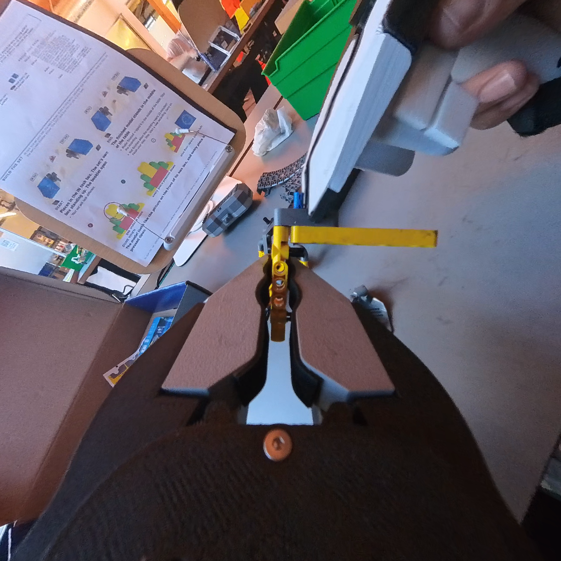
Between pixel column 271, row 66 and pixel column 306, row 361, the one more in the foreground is pixel column 306, row 361.
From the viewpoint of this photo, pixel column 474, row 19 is 9 cm away.
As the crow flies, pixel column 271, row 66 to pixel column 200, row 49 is 176 cm.
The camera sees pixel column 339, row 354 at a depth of 7 cm.
